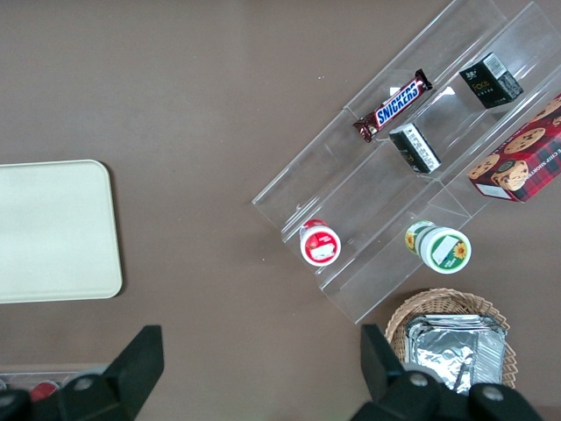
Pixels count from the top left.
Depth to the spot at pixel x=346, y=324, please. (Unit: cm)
65 centimeters
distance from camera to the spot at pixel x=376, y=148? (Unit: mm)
591 millimeters
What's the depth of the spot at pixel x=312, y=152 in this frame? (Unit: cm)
59 centimeters
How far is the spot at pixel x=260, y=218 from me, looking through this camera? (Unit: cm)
61 centimeters
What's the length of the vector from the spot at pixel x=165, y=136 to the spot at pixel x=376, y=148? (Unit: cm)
36 centimeters
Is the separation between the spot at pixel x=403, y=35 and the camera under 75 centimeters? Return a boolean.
true
